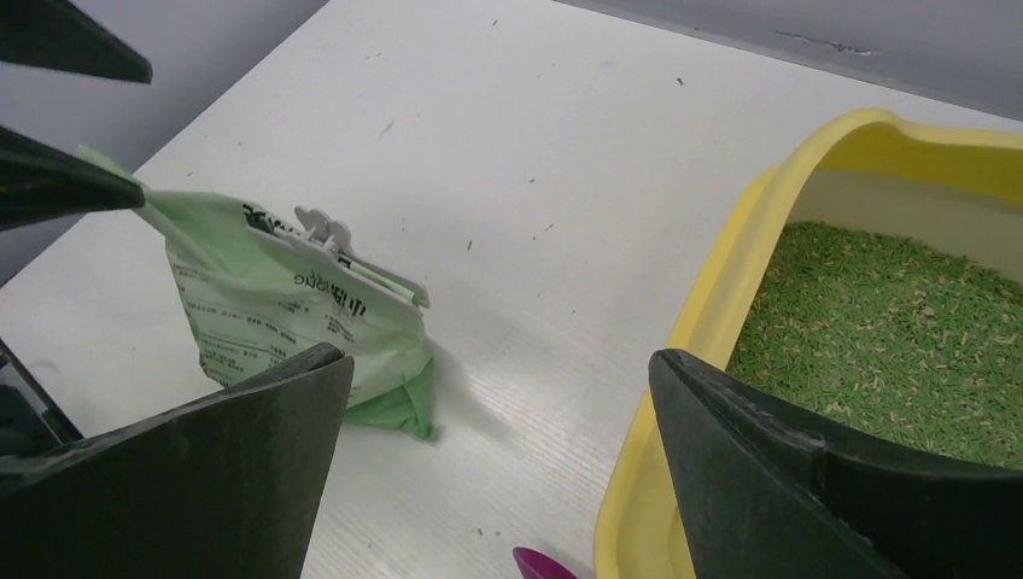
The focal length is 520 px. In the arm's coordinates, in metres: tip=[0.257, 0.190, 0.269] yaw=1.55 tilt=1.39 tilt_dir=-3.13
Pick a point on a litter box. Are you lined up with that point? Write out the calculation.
Litter box: at (889, 175)
Going straight down, the gripper lands at: (573, 488)
Error right in the picture ≈ 0.232 m
Error up in the picture ≈ 0.181 m
Picture right, in the arm's axes = (cos(yaw), sin(yaw)) = (cos(1.55), sin(1.55)) = (0.021, 1.000)
Picture up, in the arm's axes = (-sin(yaw), cos(yaw)) = (-1.000, 0.021)
Move = error right · picture right + error up · picture up = 0.232 · (0.021, 1.000) + 0.181 · (-1.000, 0.021) = (-0.176, 0.236) m
Goal = tip + move = (0.257, 0.190) + (-0.176, 0.236) = (0.081, 0.426) m
Length of the move = √((-0.176)² + 0.236²) = 0.294 m
Lined up (within 0.02 m)? 0.294 ≥ 0.02, so no
